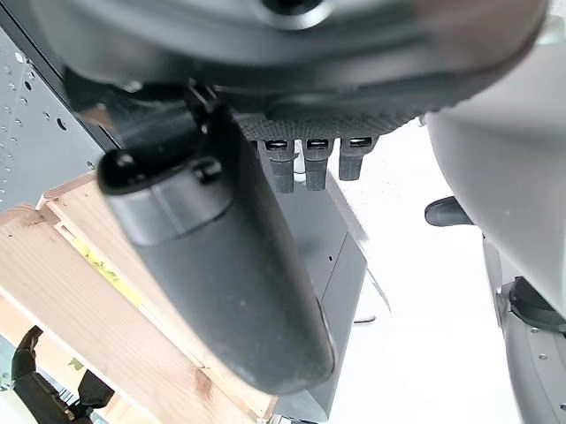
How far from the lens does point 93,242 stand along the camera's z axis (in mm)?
284

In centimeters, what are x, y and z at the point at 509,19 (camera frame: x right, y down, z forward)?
(3.6, -3.1, 4.1)

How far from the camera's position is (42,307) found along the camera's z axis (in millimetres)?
243

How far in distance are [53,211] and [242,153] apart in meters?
0.307

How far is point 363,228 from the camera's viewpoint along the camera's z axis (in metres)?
0.689

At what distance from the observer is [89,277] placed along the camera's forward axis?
27.4 cm

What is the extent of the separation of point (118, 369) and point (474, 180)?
1.144 ft

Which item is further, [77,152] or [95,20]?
[77,152]

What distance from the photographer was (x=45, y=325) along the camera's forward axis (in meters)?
0.242

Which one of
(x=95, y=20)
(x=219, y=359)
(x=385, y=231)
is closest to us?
(x=95, y=20)

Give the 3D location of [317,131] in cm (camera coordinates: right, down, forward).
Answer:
(1.2, -2.8, 8.4)

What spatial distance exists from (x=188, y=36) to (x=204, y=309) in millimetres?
61

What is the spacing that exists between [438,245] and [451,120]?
0.548 meters

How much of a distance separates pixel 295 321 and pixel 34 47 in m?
0.407

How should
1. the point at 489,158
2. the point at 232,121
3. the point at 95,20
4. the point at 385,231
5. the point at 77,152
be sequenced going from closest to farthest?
the point at 95,20
the point at 232,121
the point at 489,158
the point at 77,152
the point at 385,231

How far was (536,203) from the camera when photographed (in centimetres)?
13.1

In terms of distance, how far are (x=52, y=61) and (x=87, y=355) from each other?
316 millimetres

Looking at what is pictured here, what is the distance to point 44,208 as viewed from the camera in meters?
0.273

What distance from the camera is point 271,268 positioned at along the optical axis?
0.073 m

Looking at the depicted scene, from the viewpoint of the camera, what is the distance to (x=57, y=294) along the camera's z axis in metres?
0.254

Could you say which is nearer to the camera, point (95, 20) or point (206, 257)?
point (95, 20)

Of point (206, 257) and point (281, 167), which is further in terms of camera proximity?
point (281, 167)

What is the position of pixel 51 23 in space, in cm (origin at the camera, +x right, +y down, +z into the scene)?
(-3.6, -3.1, 4.1)
